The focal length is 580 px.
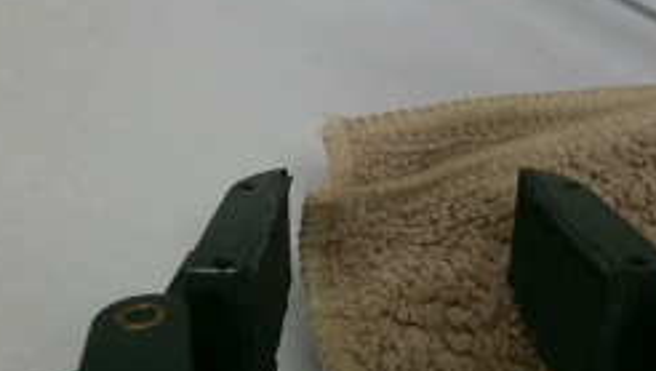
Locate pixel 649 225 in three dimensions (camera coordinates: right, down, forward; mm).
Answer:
(58, 7, 101)

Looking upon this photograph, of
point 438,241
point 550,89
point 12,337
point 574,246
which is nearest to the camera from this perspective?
point 574,246

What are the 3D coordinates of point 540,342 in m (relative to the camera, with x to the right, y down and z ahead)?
(0.031, 0.023, 0.085)

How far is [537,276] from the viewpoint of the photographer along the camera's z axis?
85 millimetres

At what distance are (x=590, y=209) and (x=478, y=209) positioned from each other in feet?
0.085

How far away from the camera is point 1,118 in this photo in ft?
0.475

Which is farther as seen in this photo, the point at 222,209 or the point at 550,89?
the point at 550,89

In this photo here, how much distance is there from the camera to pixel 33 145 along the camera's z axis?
0.463 feet

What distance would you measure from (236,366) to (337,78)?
0.300ft

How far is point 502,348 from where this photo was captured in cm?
9.2

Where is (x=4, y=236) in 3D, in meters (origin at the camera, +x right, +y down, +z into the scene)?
(-0.071, 0.011, 0.131)

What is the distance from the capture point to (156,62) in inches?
5.93

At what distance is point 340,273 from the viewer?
10.1cm

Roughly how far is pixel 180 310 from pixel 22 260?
79 mm

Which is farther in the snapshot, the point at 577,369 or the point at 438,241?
the point at 438,241

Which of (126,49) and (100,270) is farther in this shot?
(126,49)

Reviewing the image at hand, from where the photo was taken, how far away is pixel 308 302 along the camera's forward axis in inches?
3.93

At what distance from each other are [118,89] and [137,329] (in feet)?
0.320

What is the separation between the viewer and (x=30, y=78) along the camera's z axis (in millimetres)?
150

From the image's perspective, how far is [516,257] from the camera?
9.3cm

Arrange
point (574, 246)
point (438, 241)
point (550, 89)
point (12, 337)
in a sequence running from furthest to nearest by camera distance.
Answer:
1. point (550, 89)
2. point (12, 337)
3. point (438, 241)
4. point (574, 246)

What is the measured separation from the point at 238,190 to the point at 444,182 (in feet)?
0.126

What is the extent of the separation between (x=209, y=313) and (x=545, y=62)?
0.114 metres
